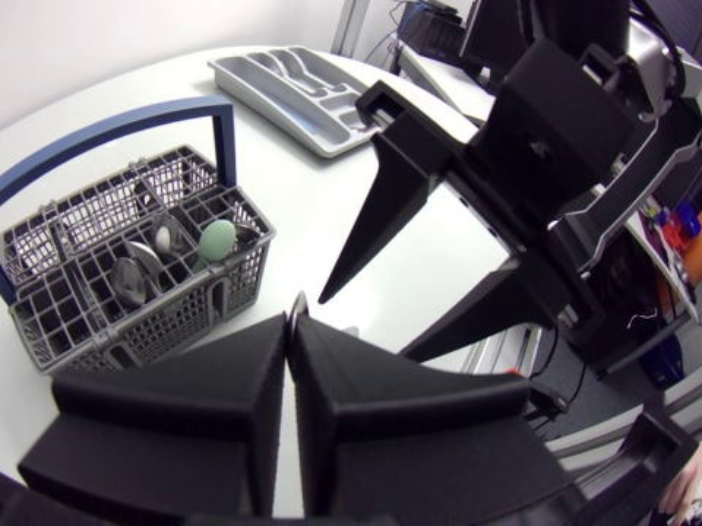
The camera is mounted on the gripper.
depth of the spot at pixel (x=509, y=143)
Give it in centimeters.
Somewhere near 12 cm.
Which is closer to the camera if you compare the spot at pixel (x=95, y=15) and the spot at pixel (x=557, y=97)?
Pretty sure it's the spot at pixel (x=557, y=97).
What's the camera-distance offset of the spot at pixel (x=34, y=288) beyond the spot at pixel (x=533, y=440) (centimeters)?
About 12 cm further away.
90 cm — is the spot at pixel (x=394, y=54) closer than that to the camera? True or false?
false
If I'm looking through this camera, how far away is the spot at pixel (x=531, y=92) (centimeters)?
I'd say 8 cm.
